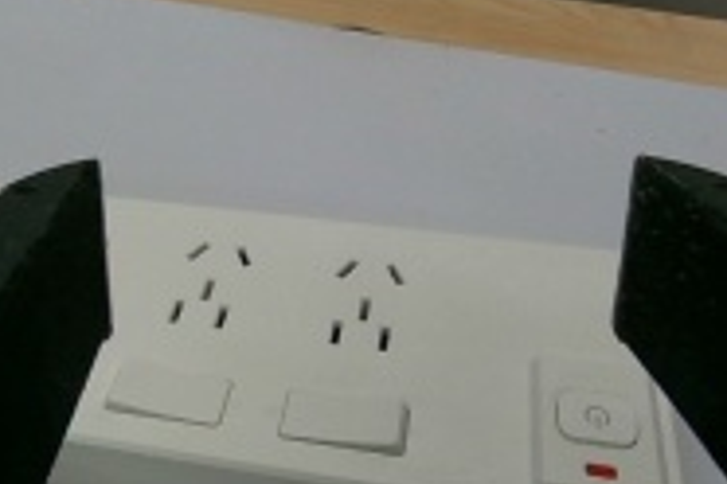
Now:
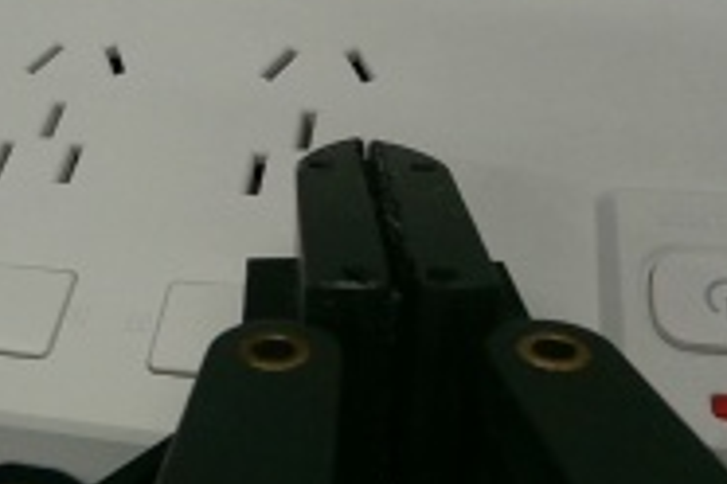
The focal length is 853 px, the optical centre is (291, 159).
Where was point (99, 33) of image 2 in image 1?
[233, 238]
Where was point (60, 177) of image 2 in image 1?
[216, 325]
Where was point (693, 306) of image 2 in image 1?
[578, 419]
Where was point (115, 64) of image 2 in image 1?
[244, 259]
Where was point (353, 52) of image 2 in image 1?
[392, 266]
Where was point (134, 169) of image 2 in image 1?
[262, 323]
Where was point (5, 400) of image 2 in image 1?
[196, 447]
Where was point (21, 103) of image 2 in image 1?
[186, 277]
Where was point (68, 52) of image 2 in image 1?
[213, 249]
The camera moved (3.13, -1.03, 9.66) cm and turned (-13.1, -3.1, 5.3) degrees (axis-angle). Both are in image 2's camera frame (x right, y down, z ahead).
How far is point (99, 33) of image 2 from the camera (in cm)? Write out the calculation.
In image 1: (233, 238)
Lens distortion: small
Corrected for the turn = (233, 238) rotated by (13.1, 3.1, -5.3) degrees = (278, 45)
Shift in x = 278 − 99 = 179 px
Pixels from centre = 278 − 291 = -13 px
Depth = (focal length × move right − pixels from centre × move ahead) ÷ shift = (853 × 3.13 − (-13) × 9.66) ÷ 179 = (2669.89 − (-125.58)) ÷ 179 = 2795.47 ÷ 179 = 15.6 cm
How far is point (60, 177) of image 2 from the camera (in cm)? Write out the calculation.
In image 1: (216, 325)
Lens distortion: small
Corrected for the turn = (216, 325) rotated by (13.1, 3.1, -5.3) degrees = (270, 132)
Shift in x = 270 − 60 = 210 px
Pixels from centre = 270 − 291 = -21 px
Depth = (focal length × move right − pixels from centre × move ahead) ÷ shift = (853 × 3.13 − (-21) × 9.66) ÷ 210 = (2669.89 − (-202.86)) ÷ 210 = 2872.75 ÷ 210 = 13.7 cm
